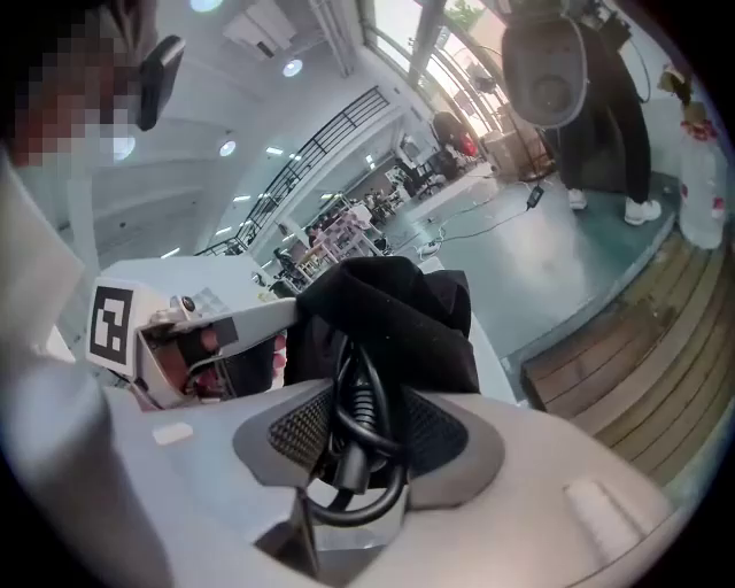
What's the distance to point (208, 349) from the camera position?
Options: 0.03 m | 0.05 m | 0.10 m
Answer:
0.10 m
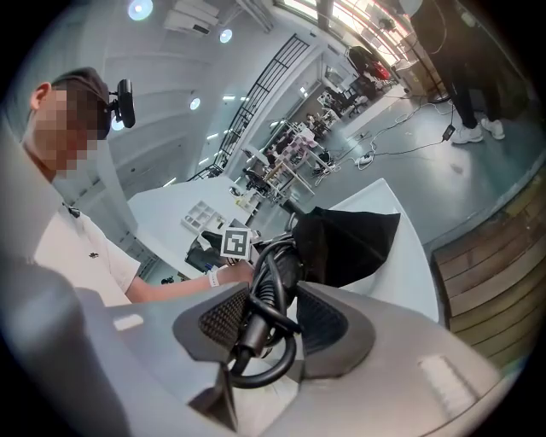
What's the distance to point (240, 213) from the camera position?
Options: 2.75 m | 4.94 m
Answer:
4.94 m
